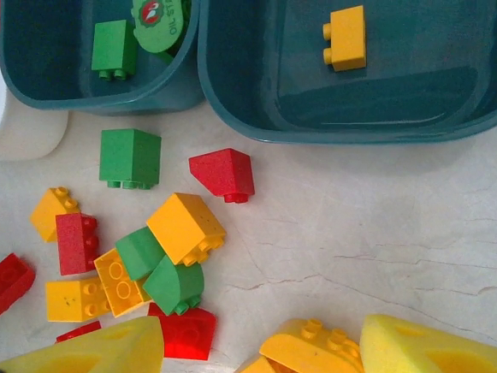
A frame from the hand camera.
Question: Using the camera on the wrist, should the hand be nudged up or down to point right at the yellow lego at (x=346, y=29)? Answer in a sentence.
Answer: Shift up, then it points at the yellow lego at (x=346, y=29).

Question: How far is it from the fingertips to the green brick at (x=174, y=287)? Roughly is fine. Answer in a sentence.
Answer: It measures 14 centimeters.

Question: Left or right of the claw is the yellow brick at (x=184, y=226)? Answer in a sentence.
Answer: That's left.

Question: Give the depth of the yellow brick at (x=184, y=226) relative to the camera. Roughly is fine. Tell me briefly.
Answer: 22 centimeters from the camera.

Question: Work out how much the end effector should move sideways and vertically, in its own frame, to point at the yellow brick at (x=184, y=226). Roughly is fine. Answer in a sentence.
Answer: In gripper coordinates, pointing the fingers straight at the yellow brick at (x=184, y=226) calls for a shift of 5 centimeters to the left and 4 centimeters down.

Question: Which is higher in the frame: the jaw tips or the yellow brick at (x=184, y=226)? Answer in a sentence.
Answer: In the frame, the yellow brick at (x=184, y=226) appears higher than the jaw tips.

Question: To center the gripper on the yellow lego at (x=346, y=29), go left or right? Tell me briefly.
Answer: right

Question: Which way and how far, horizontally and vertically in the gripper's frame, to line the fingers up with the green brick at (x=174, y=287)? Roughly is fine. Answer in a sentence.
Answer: The in-plane displacement from the gripper axis to the green brick at (x=174, y=287) amounts to 6 centimeters to the left and 8 centimeters down.

